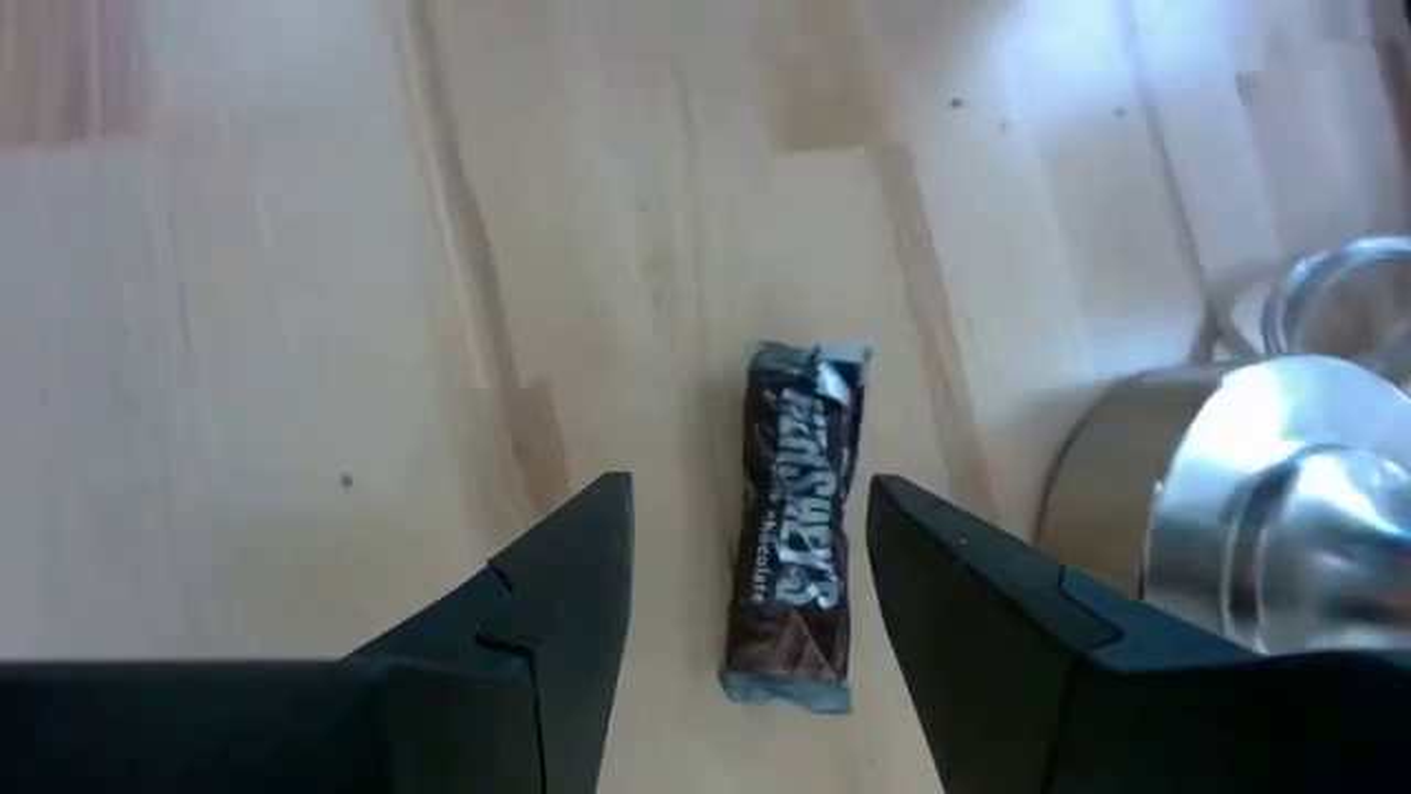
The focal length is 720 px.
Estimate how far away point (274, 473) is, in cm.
14.4
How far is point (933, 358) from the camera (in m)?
0.19
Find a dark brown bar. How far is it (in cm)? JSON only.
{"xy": [801, 523], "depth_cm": 15.9}
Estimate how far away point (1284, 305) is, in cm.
22.5
